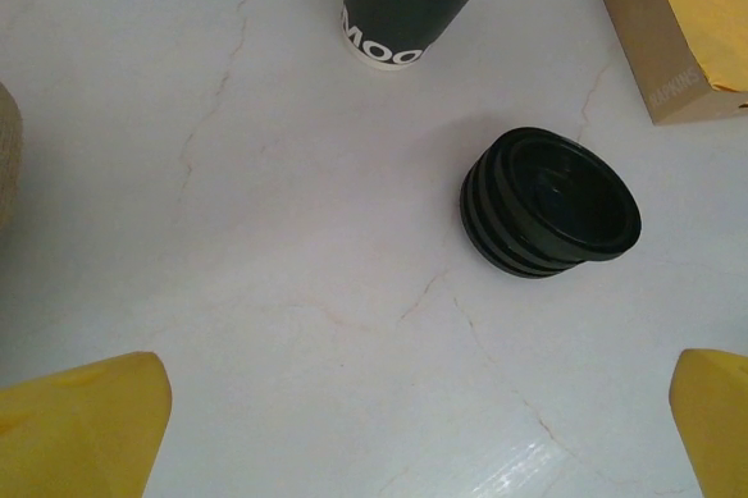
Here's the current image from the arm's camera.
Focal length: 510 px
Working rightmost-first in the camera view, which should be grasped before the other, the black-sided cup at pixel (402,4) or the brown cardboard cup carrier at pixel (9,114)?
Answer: the black-sided cup
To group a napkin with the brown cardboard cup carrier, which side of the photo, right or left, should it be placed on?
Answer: left
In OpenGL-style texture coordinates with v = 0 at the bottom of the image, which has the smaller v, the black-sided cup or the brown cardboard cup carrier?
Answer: the brown cardboard cup carrier
